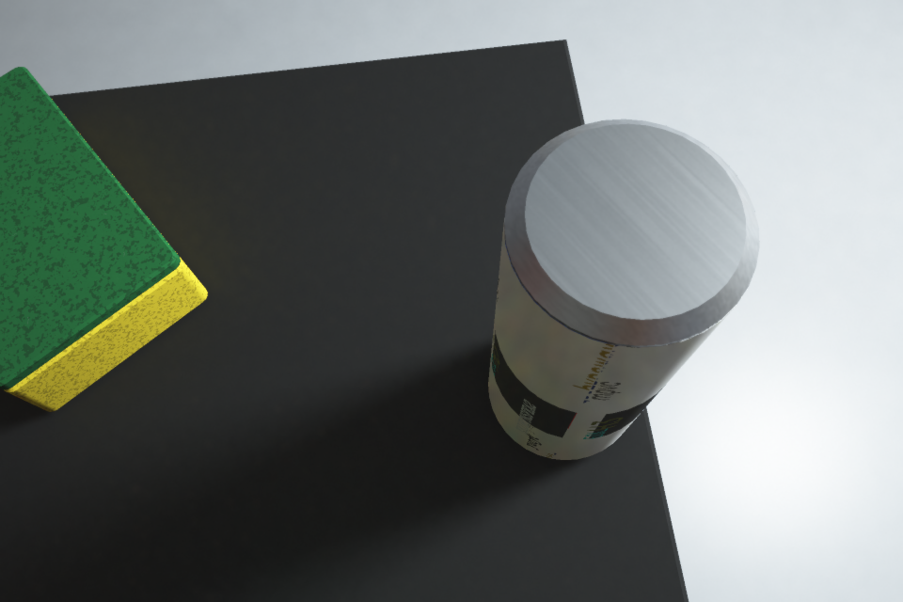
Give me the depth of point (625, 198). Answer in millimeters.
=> About 160 millimetres
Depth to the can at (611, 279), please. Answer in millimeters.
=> About 154 millimetres
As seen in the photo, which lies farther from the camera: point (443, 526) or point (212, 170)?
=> Point (212, 170)
